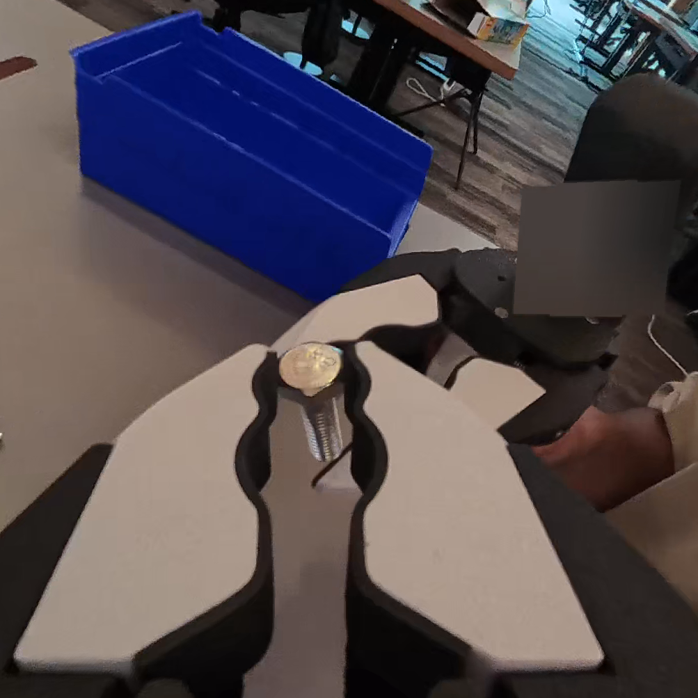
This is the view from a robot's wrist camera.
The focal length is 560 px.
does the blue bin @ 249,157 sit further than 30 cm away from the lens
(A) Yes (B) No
A
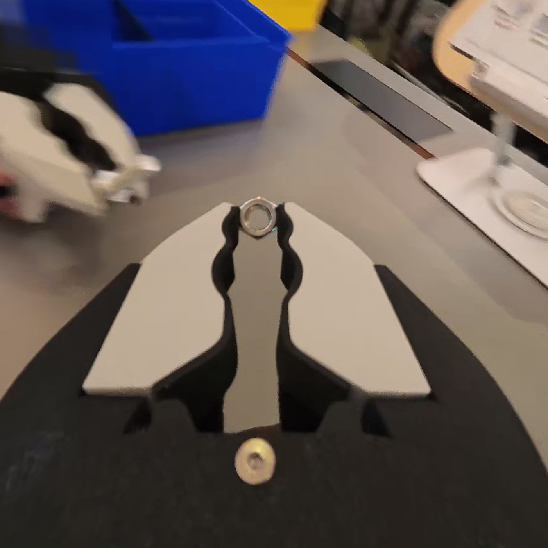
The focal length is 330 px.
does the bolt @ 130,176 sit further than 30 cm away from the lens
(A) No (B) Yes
A
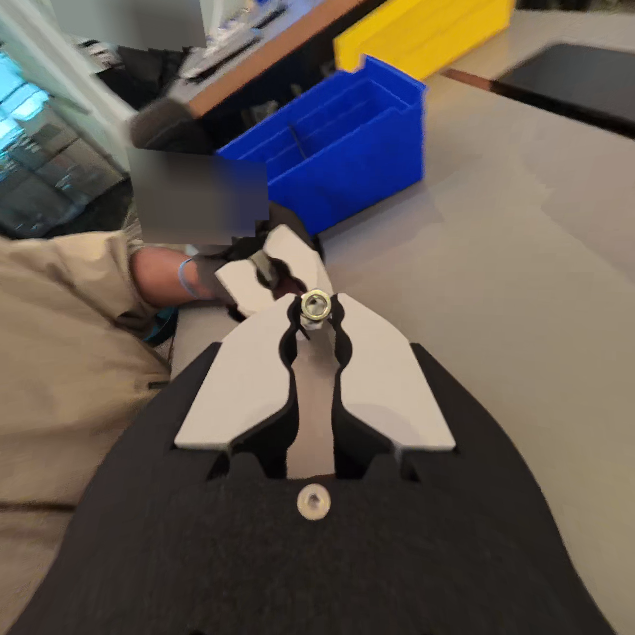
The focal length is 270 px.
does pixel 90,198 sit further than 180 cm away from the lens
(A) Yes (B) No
A
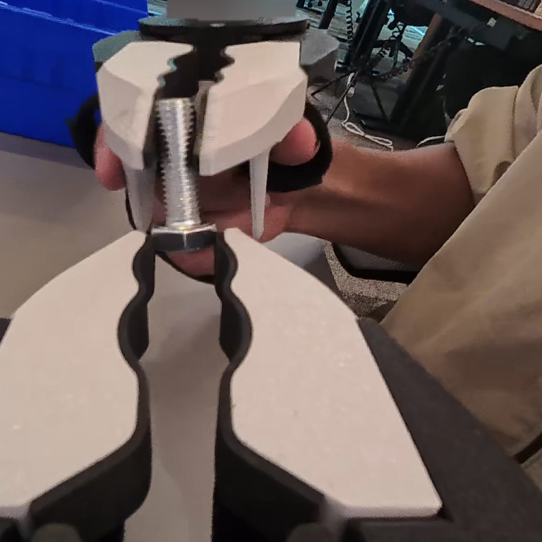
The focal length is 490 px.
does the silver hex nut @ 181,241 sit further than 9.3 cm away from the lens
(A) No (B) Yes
B
